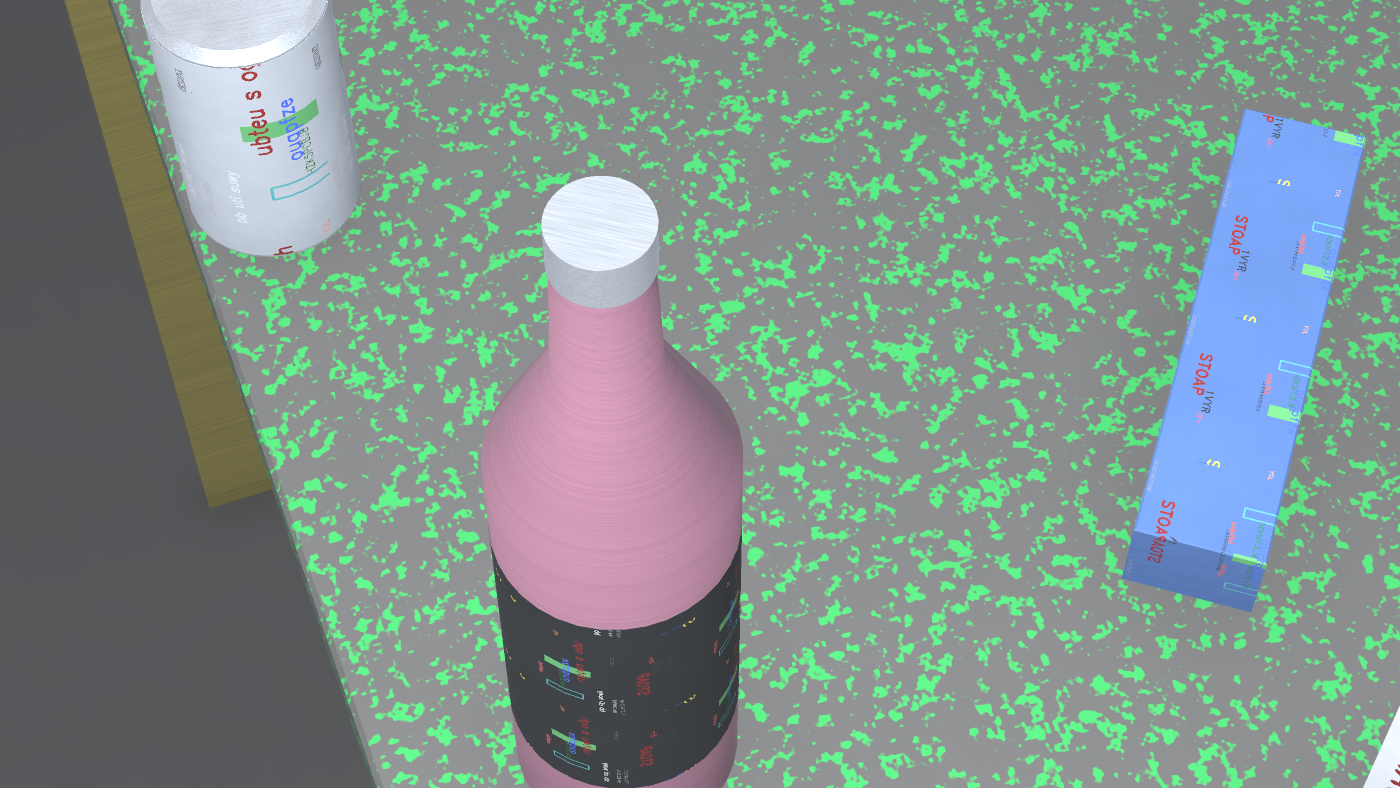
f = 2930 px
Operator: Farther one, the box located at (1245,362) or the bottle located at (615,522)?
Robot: box
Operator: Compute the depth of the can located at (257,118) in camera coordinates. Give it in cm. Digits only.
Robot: 103.7
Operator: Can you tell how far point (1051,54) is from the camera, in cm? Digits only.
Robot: 116.5
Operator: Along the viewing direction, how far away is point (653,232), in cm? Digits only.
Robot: 75.0
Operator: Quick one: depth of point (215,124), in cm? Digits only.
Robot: 104.1
